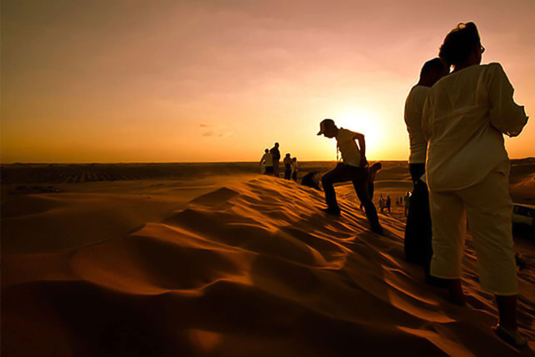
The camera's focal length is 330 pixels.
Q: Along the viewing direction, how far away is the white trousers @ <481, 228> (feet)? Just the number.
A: 5.5
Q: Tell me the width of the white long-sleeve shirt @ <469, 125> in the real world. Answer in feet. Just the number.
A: 1.6
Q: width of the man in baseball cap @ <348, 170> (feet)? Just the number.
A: 1.7
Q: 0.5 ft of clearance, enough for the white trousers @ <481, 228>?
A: no
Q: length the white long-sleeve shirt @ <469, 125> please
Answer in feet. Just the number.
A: 2.3
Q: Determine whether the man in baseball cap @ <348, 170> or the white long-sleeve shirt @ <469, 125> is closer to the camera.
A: white long-sleeve shirt
